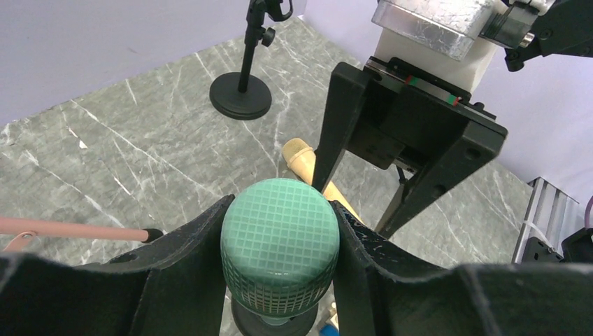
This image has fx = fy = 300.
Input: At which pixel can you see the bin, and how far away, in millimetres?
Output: Not in frame.
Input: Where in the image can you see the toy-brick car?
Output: Can't see any toy-brick car.
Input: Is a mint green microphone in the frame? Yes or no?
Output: Yes.
